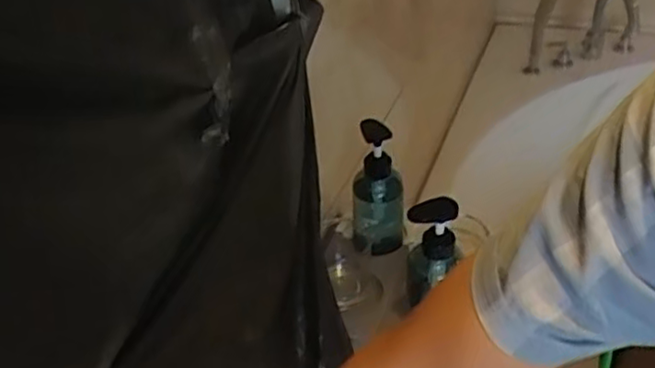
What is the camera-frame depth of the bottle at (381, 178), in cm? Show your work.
Edge pixels: (378, 120), (378, 256)
Actual span across the view ≈ 16.8 cm
Apparent span = 256 - 120 = 136 px
Focal length ≈ 690 px
Distance = focal length × actual span / apparent span = 690 × 16.8 / 136 = 85.2 cm
